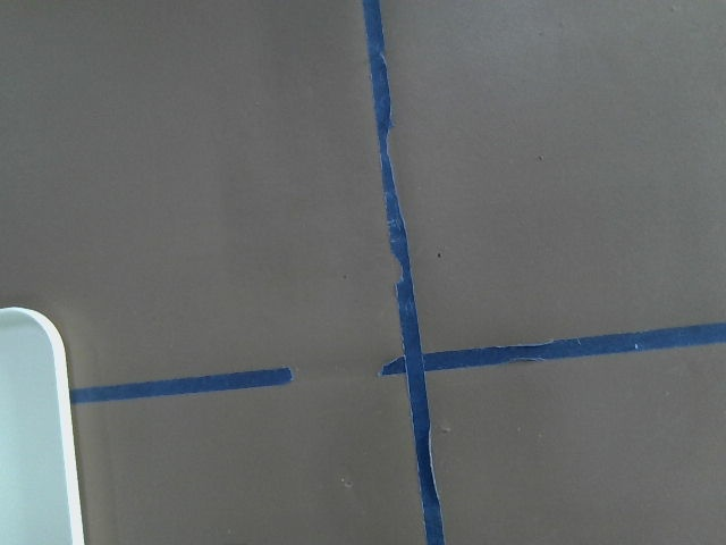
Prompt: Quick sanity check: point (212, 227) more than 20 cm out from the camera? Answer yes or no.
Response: yes

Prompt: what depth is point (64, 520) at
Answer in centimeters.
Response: 33.5 cm

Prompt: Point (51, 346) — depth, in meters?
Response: 0.340 m

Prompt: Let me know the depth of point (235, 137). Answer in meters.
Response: 0.320 m

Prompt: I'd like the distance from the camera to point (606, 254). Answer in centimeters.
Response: 27.2 cm

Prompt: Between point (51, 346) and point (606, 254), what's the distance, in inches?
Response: 13.4 in

